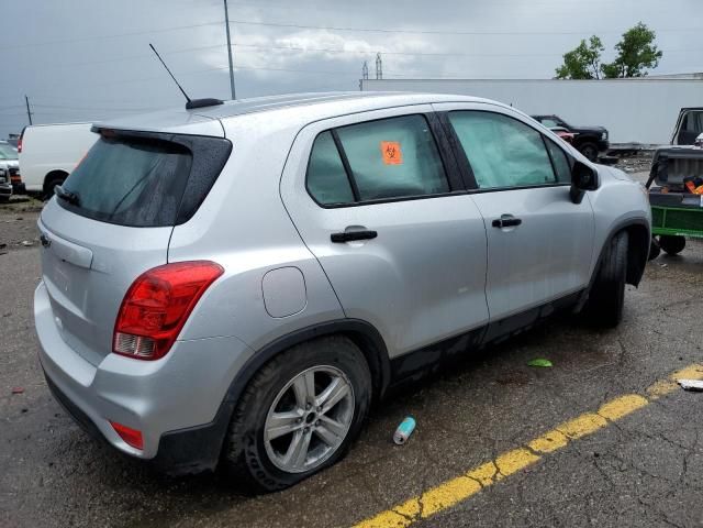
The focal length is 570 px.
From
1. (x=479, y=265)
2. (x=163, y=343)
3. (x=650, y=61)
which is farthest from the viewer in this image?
(x=650, y=61)

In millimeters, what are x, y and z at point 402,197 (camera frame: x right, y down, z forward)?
(247, -322, 2770)

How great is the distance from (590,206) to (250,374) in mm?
2606

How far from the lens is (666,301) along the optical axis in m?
5.09

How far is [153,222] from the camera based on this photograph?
7.08 feet

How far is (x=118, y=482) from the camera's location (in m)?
2.66

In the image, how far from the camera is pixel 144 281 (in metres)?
2.06

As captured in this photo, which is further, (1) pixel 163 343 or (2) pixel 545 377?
(2) pixel 545 377

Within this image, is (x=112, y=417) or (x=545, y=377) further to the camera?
(x=545, y=377)

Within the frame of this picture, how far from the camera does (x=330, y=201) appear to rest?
2.50 meters

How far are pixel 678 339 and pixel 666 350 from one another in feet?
0.94

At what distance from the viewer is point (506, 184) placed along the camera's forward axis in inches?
130

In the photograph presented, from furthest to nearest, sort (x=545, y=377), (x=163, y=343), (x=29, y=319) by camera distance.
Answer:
1. (x=29, y=319)
2. (x=545, y=377)
3. (x=163, y=343)

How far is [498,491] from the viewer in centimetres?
252

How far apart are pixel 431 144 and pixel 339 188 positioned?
0.70m

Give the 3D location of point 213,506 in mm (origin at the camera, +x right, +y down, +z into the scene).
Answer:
(-597, 1049, 2479)

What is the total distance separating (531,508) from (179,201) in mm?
1908

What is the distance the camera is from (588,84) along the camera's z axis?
1061 inches

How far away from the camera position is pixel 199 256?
2111mm

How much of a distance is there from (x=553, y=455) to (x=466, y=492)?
532 millimetres

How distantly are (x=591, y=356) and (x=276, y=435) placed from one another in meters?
2.46

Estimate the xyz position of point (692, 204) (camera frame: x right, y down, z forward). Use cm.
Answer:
(352, -62, 590)

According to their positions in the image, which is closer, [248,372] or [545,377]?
[248,372]
